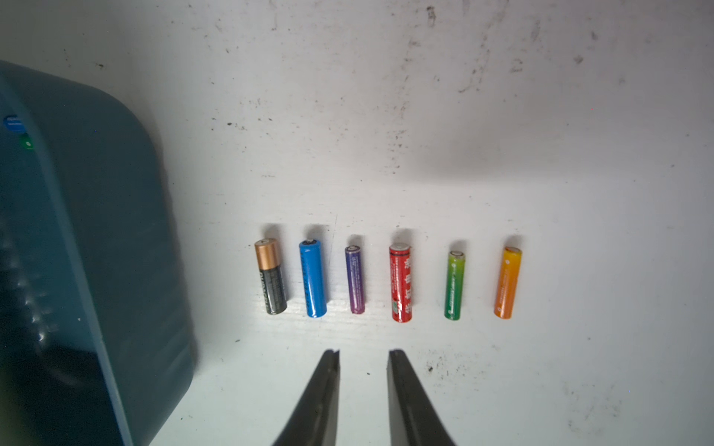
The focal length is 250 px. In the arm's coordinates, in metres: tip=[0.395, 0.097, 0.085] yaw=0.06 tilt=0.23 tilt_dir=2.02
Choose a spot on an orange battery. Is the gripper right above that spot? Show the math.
Orange battery: pixel (511, 253)
Spot straight below the gripper: (368, 271)
Gap right in the image ≈ 0.087 m
Gap up in the image ≈ 0.019 m
Image right, in the arm's axes = (cos(yaw), sin(yaw)) = (cos(0.06), sin(0.06)) = (0.998, 0.060)
Image up, in the arm's axes = (-sin(yaw), cos(yaw)) = (-0.060, 0.998)
Move = gap right × image right + gap up × image up = 0.087 × (0.998, 0.060) + 0.019 × (-0.060, 0.998) = (0.086, 0.024) m
New position = tip + move = (0.395, 0.097) + (0.086, 0.024) = (0.481, 0.121) m
Distance to move = √(0.086² + 0.024²) = 0.089 m
Lined up (within 0.02 m)? 0.089 ≥ 0.02, so no
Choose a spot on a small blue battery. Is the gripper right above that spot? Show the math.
Small blue battery: pixel (311, 254)
Spot straight below the gripper: (368, 271)
Gap right in the image ≈ -0.036 m
Gap up in the image ≈ 0.014 m
Image right, in the arm's axes = (cos(yaw), sin(yaw)) = (cos(0.06), sin(0.06)) = (0.998, 0.060)
Image up, in the arm's axes = (-sin(yaw), cos(yaw)) = (-0.060, 0.998)
Move = gap right × image right + gap up × image up = -0.036 × (0.998, 0.060) + 0.014 × (-0.060, 0.998) = (-0.037, 0.012) m
New position = tip + move = (0.395, 0.097) + (-0.037, 0.012) = (0.358, 0.109) m
Distance to move = √((-0.037)² + 0.012²) = 0.039 m
Lined up (within 0.02 m)? 0.039 ≥ 0.02, so no
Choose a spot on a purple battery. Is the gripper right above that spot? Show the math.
Purple battery: pixel (353, 251)
Spot straight below the gripper: (368, 271)
Gap right in the image ≈ -0.010 m
Gap up in the image ≈ 0.016 m
Image right, in the arm's axes = (cos(yaw), sin(yaw)) = (cos(0.06), sin(0.06)) = (0.998, 0.060)
Image up, in the arm's axes = (-sin(yaw), cos(yaw)) = (-0.060, 0.998)
Move = gap right × image right + gap up × image up = -0.010 × (0.998, 0.060) + 0.016 × (-0.060, 0.998) = (-0.011, 0.015) m
New position = tip + move = (0.395, 0.097) + (-0.011, 0.015) = (0.384, 0.112) m
Distance to move = √((-0.011)² + 0.015²) = 0.019 m
Lined up (within 0.02 m)? 0.019 < 0.02, so yes
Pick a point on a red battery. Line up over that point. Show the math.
Red battery: pixel (400, 262)
Spot straight below the gripper: (368, 271)
Gap right in the image ≈ 0.020 m
Gap up in the image ≈ 0.012 m
Image right, in the arm's axes = (cos(yaw), sin(yaw)) = (cos(0.06), sin(0.06)) = (0.998, 0.060)
Image up, in the arm's axes = (-sin(yaw), cos(yaw)) = (-0.060, 0.998)
Move = gap right × image right + gap up × image up = 0.020 × (0.998, 0.060) + 0.012 × (-0.060, 0.998) = (0.019, 0.013) m
New position = tip + move = (0.395, 0.097) + (0.019, 0.013) = (0.414, 0.110) m
Distance to move = √(0.019² + 0.013²) = 0.023 m
Lined up to begin with (within 0.02 m)? 0.023 ≥ 0.02, so no
